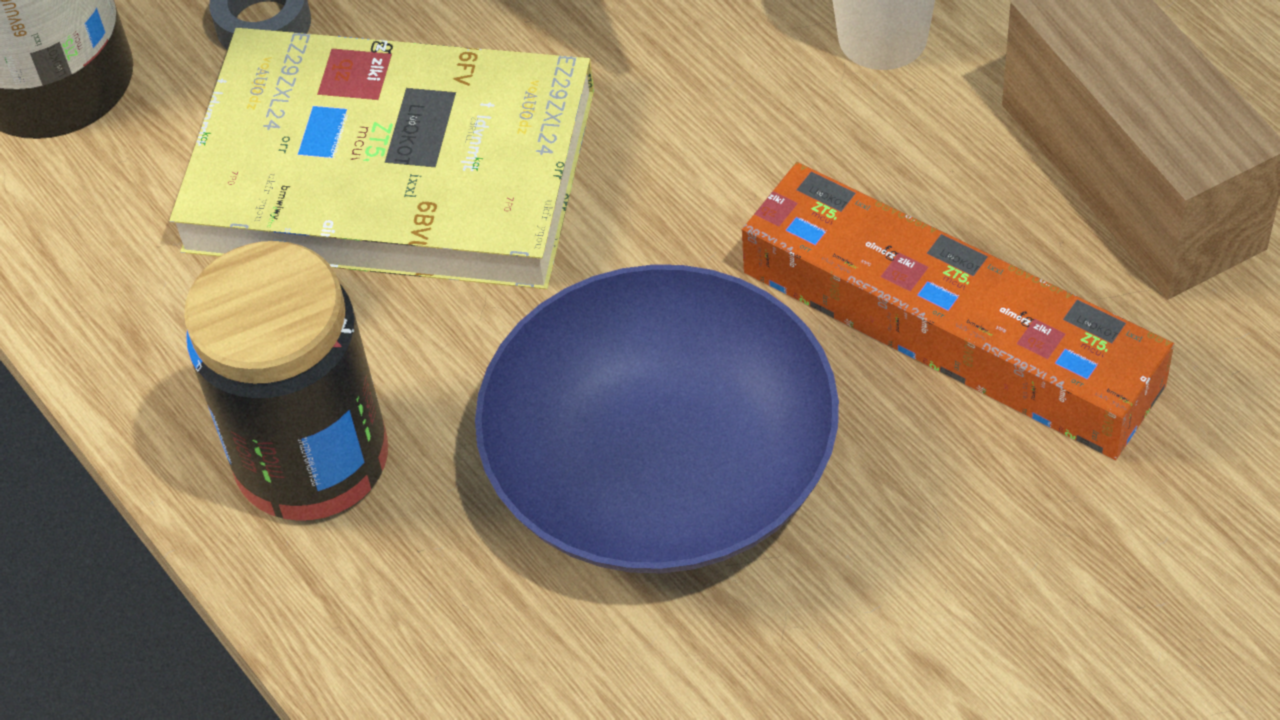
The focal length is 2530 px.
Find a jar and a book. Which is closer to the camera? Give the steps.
Jar: at (286, 379), depth: about 108.5 cm
Book: at (389, 155), depth: about 126.5 cm
Depths: 108.5 < 126.5
Closer: jar
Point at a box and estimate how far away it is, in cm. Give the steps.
Position in the image: (957, 309)
Opposite edges: (758, 208), (1152, 405)
Size in the image = sqrt((1152 - 758)^2 + (405 - 208)^2) = 441 px
Real size: about 20.9 cm
Distance from the camera = focal length * real size / size in the image = 2530 * 20.9 / 441 = 119.9 cm
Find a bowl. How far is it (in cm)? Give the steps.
Position in the image: (657, 418)
Opposite edges: (475, 418), (837, 418)
Size in the image = 837 - 475 = 362 px
Real size: about 16.5 cm
Distance from the camera = focal length * real size / size in the image = 2530 * 16.5 / 362 = 115.3 cm
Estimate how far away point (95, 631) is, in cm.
190.6
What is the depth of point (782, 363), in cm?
118.3
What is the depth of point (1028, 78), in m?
1.25
